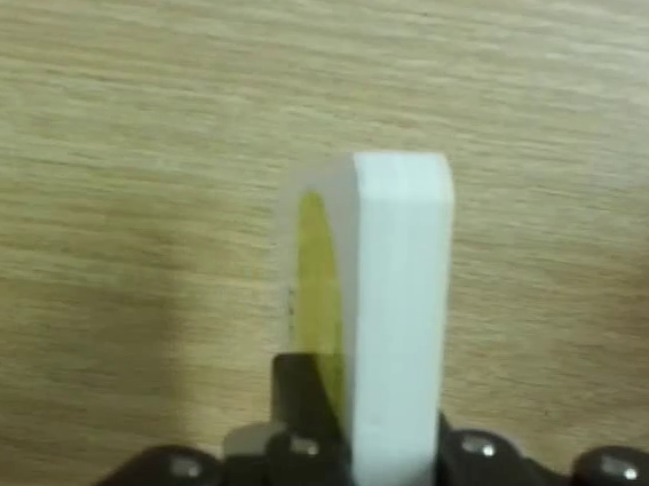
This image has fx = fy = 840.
What distance separates point (x=582, y=221) from the camera? -> about 0.267 m
What distance separates point (x=445, y=21) from the camera? -> about 0.256 m
What distance separates point (x=31, y=15) from the camera? -> about 0.231 m
What distance separates point (x=404, y=420) from the camera? -> about 0.132 m
What distance separates point (x=55, y=36) from the camera? -> about 0.233 m
